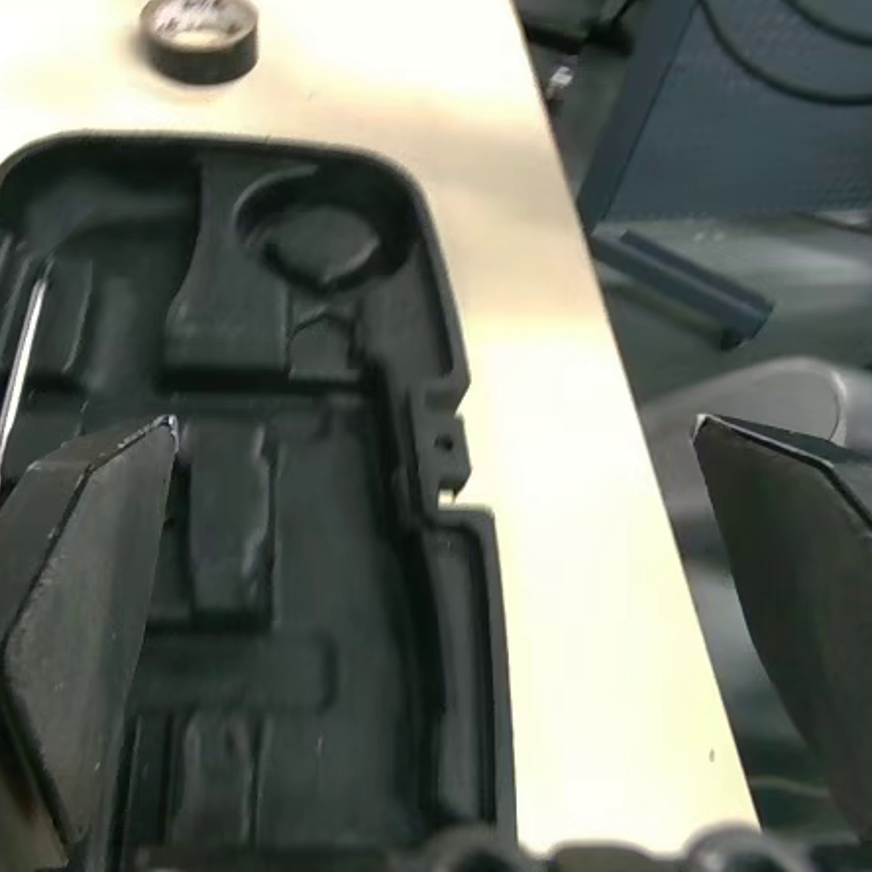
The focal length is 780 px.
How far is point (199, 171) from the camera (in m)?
0.255
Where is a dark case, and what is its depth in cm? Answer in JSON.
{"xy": [250, 291], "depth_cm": 22.5}
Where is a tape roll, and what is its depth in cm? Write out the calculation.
Pixel: (199, 32)
Edge pixels: (142, 36), (256, 36)
Span in pixels = 256 - 142 = 114 px
True span ~ 4.5 cm
Distance from the camera = focal length * true span / span in pixels = 780 * 4.5 / 114 = 30.8 cm
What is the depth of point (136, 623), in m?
0.090
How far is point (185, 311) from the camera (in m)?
0.217
